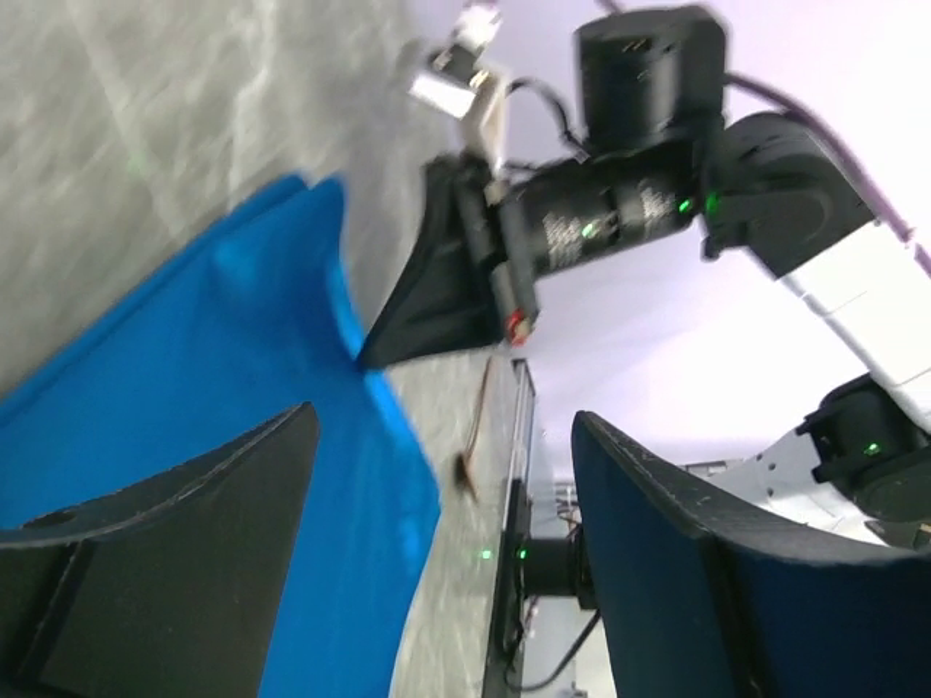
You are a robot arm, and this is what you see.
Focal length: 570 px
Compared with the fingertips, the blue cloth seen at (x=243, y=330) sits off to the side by 8.5cm to the left.
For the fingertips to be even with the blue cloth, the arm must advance 7.3cm.
